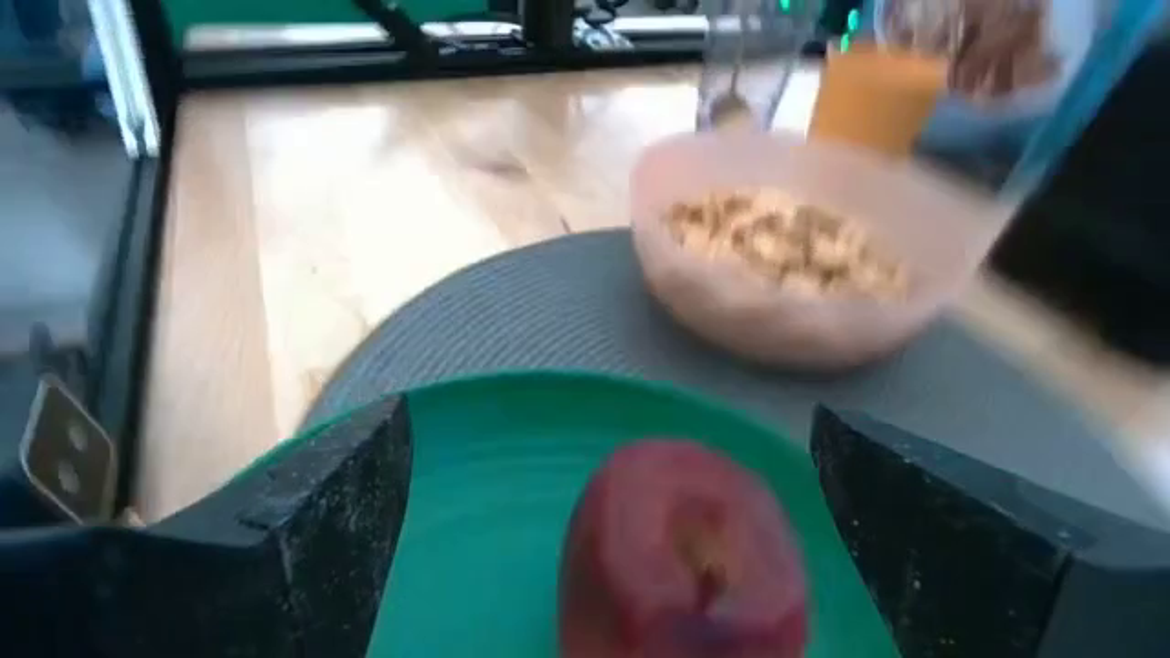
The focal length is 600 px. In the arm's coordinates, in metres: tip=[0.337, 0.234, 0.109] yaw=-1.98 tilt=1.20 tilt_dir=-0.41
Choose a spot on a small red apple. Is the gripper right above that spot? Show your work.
Small red apple: at (686, 541)
Spot straight below the gripper: (630, 529)
Offset right in the image ~ 0.012 m
Offset up in the image ~ -0.002 m
Image right, in the arm's axes = (cos(yaw), sin(yaw)) = (cos(-1.98), sin(-1.98)) = (-0.398, -0.917)
Image up, in the arm's axes = (-sin(yaw), cos(yaw)) = (0.917, -0.398)
Move = offset right * image right + offset up * image up = 0.012 * (-0.398, -0.917) + (-0.002) * (0.917, -0.398) = (-0.007, -0.010) m
Goal = tip + move = (0.337, 0.234) + (-0.007, -0.010) = (0.330, 0.224) m
Length of the move = sqrt((-0.007)**2 + (-0.010)**2) = 0.012 m
Lined up (within 0.02 m)? 0.012 < 0.02, so yes
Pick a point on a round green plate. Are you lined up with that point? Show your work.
Round green plate: at (479, 439)
Spot straight below the gripper: (630, 529)
Offset right in the image ~ -0.051 m
Offset up in the image ~ 0.072 m
Image right, in the arm's axes = (cos(yaw), sin(yaw)) = (cos(-1.98), sin(-1.98)) = (-0.398, -0.917)
Image up, in the arm's axes = (-sin(yaw), cos(yaw)) = (0.917, -0.398)
Move = offset right * image right + offset up * image up = -0.051 * (-0.398, -0.917) + 0.072 * (0.917, -0.398) = (0.086, 0.018) m
Goal = tip + move = (0.337, 0.234) + (0.086, 0.018) = (0.423, 0.252) m
Length of the move = sqrt(0.086**2 + 0.018**2) = 0.088 m
Lined up (within 0.02 m)? 0.088 >= 0.02, so no
